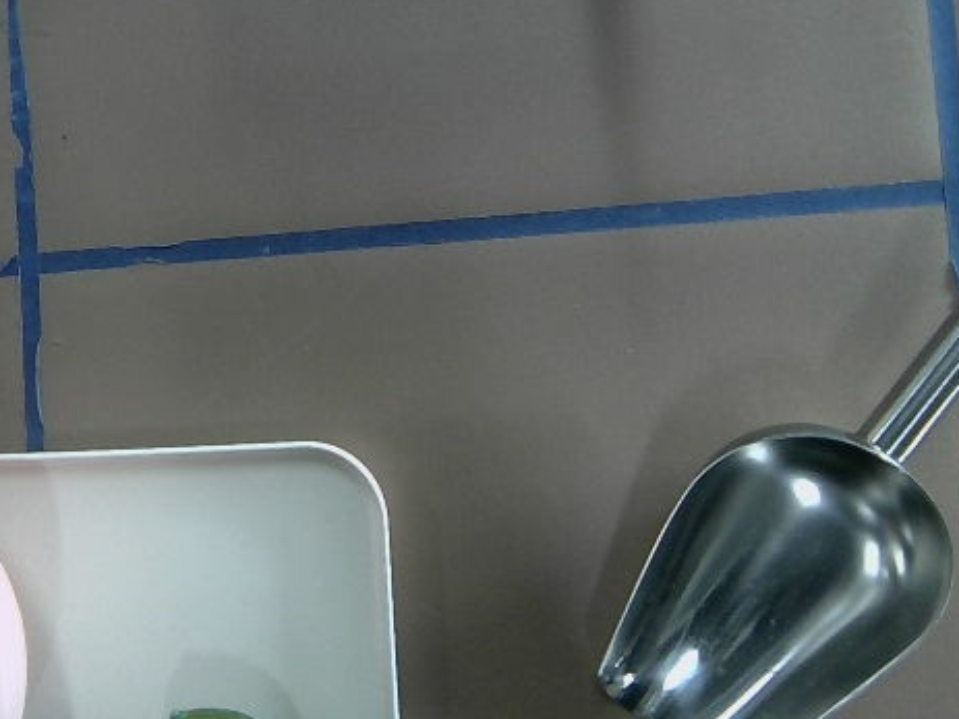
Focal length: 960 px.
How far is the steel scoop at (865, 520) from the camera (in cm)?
35.3
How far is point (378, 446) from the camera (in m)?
0.421
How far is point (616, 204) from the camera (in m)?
0.409
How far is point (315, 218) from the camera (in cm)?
42.9
